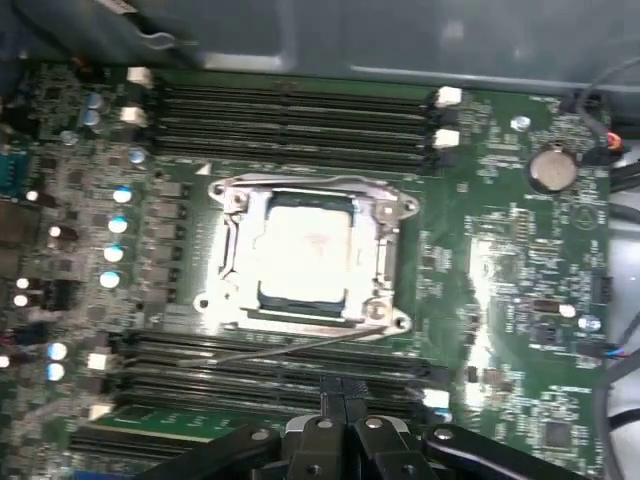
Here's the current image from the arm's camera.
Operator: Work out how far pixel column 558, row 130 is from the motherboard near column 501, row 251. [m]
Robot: 0.069 m
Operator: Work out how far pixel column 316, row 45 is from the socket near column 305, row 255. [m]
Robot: 0.097 m
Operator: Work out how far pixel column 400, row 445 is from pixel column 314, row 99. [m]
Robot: 0.161 m
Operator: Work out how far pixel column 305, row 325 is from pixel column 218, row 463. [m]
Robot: 0.098 m
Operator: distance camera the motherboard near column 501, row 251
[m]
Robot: 0.191 m
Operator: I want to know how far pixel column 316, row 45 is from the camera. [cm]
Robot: 18.1 cm
